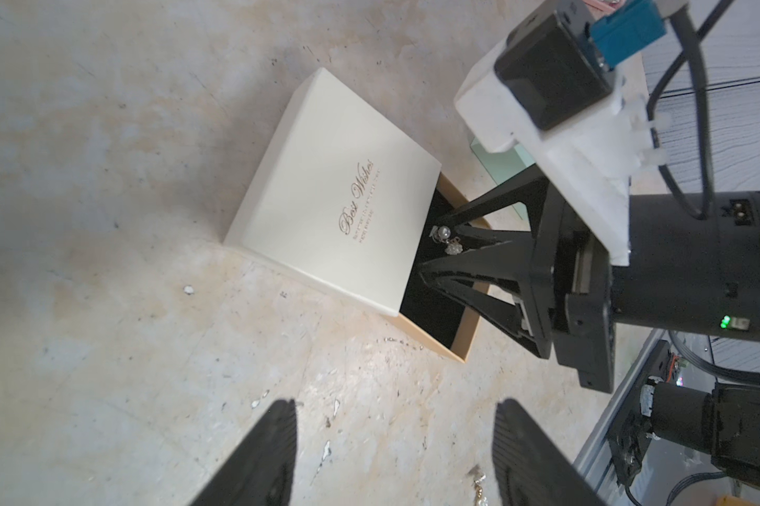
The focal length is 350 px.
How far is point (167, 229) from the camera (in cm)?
16.1
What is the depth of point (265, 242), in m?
0.150
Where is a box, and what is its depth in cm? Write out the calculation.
Position in the image: (340, 195)
Edges: (343, 296), (420, 146)
Size in the image = sqrt((420 - 343)^2 + (296 - 146)^2) = 169 px
True size: about 9.1 cm
Depth = focal length * true size / size in the image = 350 * 9.1 / 169 = 18.8 cm
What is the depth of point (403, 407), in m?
0.232
